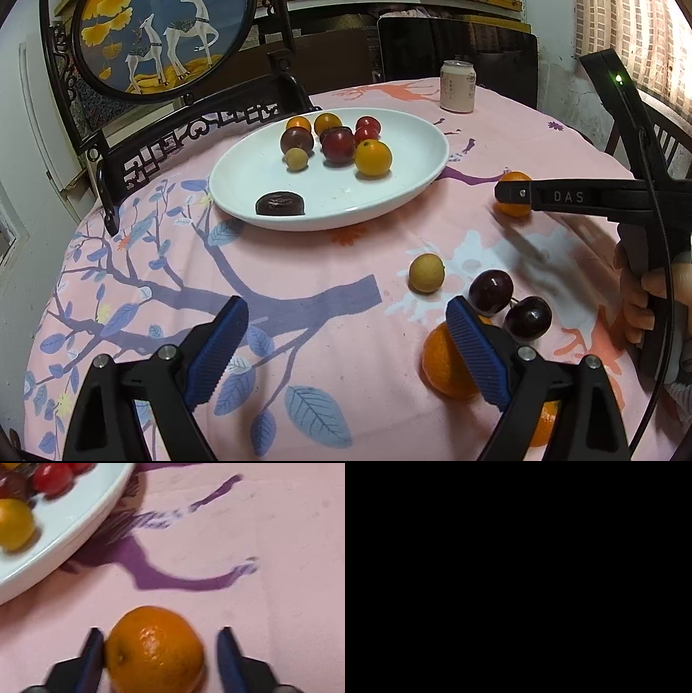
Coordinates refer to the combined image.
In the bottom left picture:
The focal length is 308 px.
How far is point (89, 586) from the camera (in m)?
0.18
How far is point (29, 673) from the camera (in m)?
0.14
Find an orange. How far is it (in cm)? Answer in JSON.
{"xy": [154, 657], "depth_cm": 10.5}
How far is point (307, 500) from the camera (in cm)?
18.0
